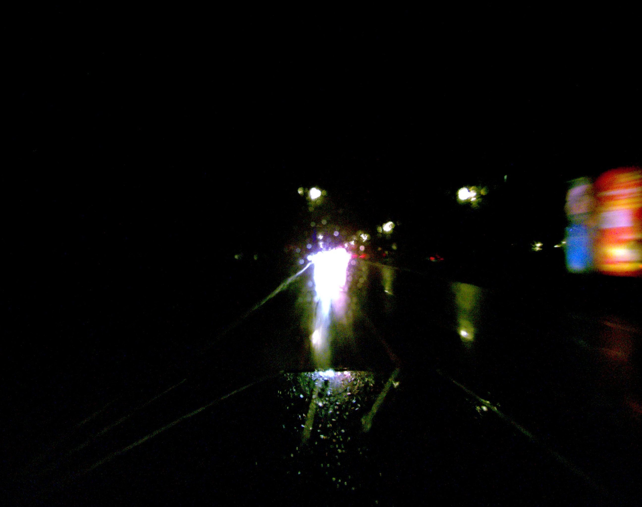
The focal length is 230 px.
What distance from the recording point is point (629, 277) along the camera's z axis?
6.92 metres

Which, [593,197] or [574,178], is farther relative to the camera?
[574,178]

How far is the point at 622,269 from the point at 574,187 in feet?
9.67

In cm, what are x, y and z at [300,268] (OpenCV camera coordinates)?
(-217, 128, 2237)

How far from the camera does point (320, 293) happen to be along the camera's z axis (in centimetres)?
979

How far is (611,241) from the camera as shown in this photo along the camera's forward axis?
7080mm

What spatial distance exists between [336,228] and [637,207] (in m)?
36.7

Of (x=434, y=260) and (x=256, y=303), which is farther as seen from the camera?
(x=434, y=260)

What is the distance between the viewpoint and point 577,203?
7.81m

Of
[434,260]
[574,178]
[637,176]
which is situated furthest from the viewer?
[434,260]

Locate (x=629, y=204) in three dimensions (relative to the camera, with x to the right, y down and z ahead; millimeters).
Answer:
(9402, -1589, 6902)

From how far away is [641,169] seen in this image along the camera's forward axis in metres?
6.85

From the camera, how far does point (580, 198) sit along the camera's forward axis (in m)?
7.67

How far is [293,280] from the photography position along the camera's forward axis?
14.2 meters

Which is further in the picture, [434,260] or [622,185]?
[434,260]

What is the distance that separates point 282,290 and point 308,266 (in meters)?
17.7

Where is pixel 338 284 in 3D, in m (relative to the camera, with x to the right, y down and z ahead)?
(0.91, 1.58, 12.36)

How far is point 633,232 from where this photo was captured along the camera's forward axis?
22.7ft

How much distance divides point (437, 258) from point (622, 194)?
31769mm

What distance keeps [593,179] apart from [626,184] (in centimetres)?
71

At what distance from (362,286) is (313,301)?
4.30 m

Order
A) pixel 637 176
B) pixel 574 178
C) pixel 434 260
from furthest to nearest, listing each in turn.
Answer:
pixel 434 260
pixel 574 178
pixel 637 176

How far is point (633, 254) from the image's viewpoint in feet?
22.5
